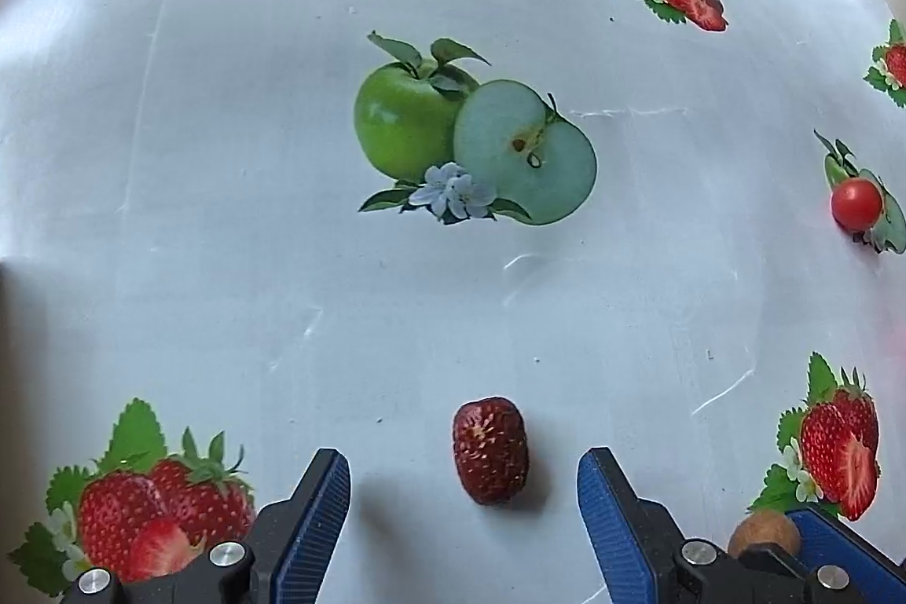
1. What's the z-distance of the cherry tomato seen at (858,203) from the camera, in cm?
~18.2 cm
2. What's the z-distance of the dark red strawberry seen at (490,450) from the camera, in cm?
~12.4 cm
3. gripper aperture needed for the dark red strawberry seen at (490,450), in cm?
~2.0 cm
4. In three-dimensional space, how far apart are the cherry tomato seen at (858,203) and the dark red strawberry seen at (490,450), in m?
~0.229 m
